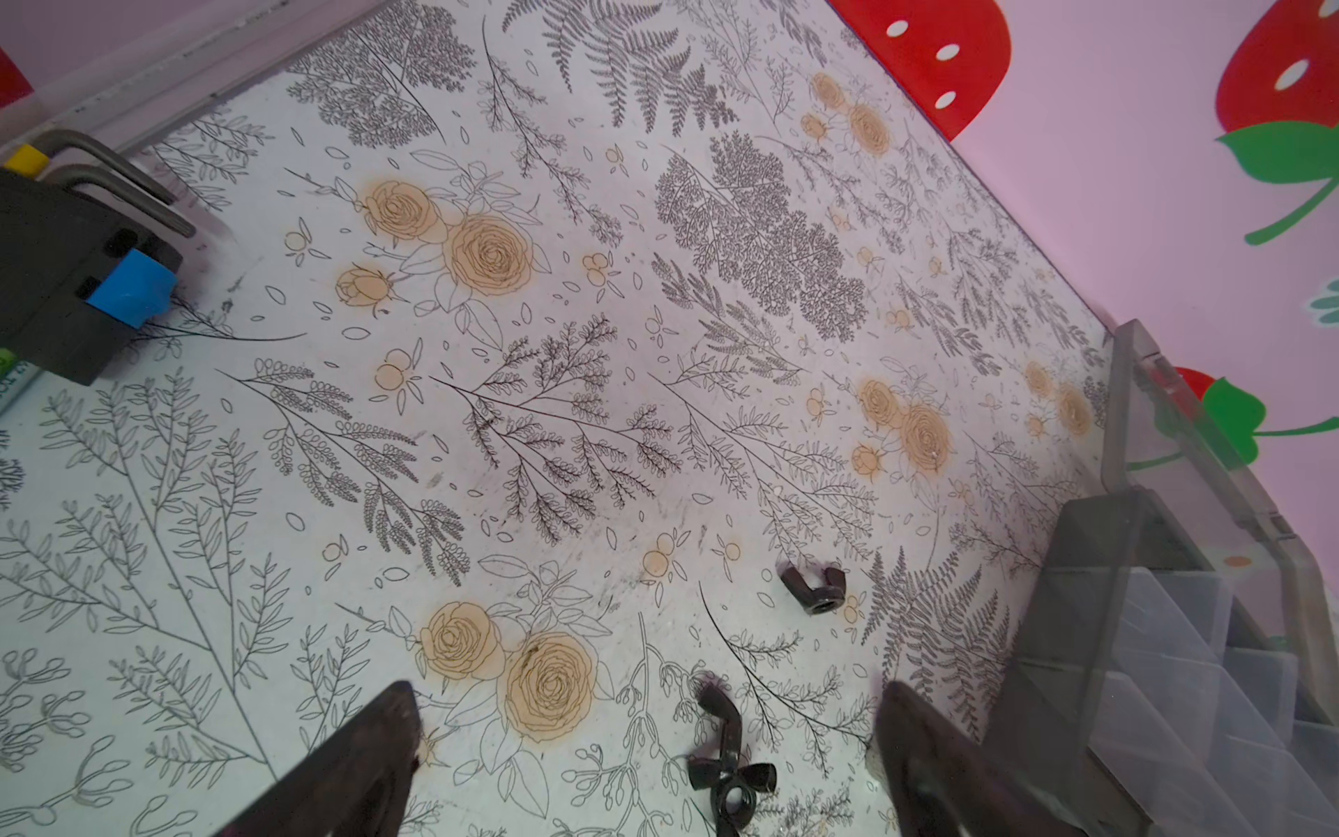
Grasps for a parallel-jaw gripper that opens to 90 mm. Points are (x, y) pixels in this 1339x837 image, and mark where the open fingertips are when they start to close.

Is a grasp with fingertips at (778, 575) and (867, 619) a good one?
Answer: No

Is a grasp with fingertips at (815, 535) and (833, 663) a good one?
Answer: Yes

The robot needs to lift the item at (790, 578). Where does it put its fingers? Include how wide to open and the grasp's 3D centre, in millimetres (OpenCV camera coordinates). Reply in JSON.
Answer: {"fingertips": [[792, 628], [816, 559]], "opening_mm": 37, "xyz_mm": [80, 75, 244]}

